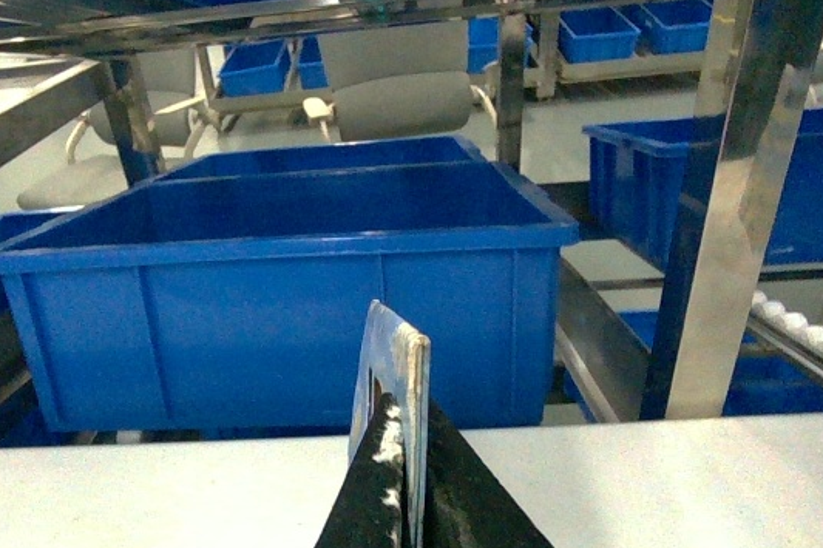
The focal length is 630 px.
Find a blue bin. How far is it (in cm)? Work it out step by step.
Pixel: (186, 304)
Edges: (10, 298), (555, 294)
Apparent span = √((555 - 10)² + (298 - 294)²) = 545 px
Physical span ≈ 43.9 cm
Distance = focal length × physical span / apparent span = 630 × 43.9 / 545 = 50.7 cm
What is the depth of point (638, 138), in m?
0.844
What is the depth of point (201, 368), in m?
0.522
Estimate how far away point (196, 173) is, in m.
1.039
